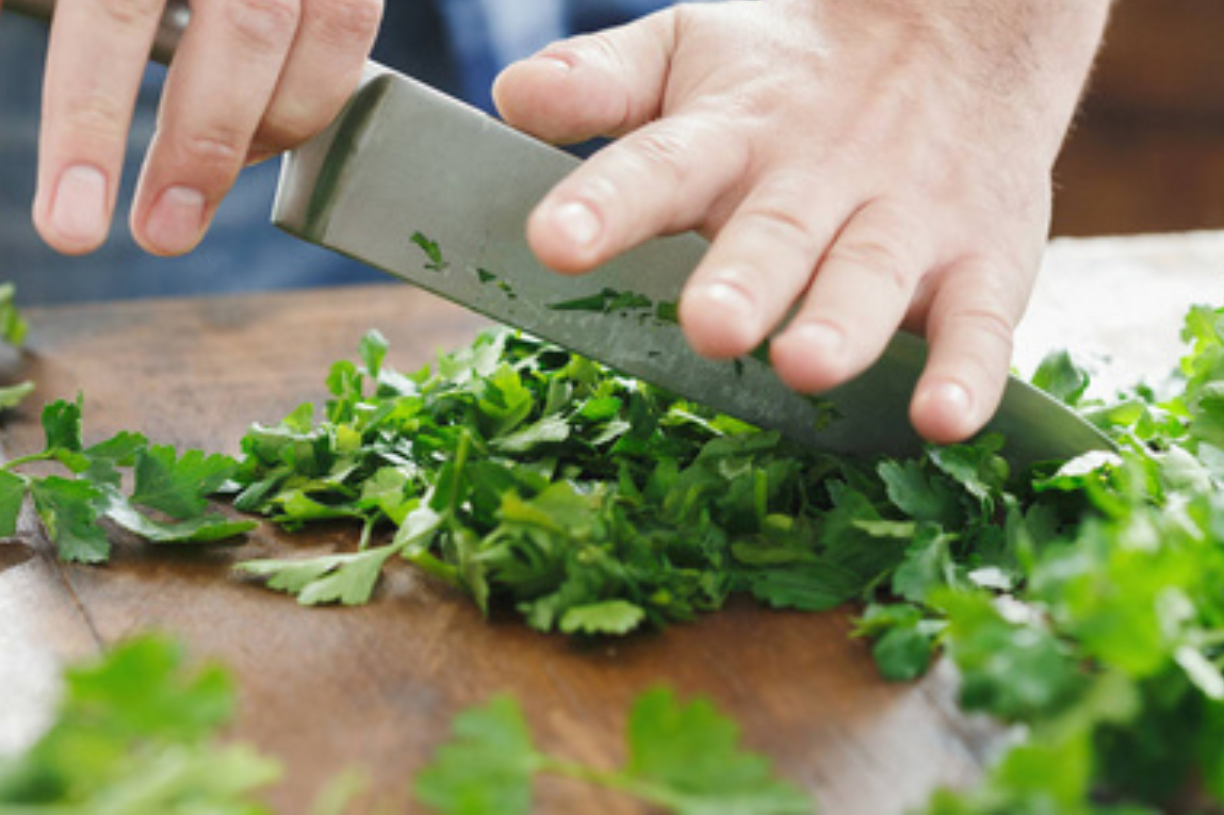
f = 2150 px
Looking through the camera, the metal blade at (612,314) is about 47.4 cm away.
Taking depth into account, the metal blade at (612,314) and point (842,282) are 5.5 cm apart.
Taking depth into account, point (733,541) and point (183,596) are 11.3 cm apart.
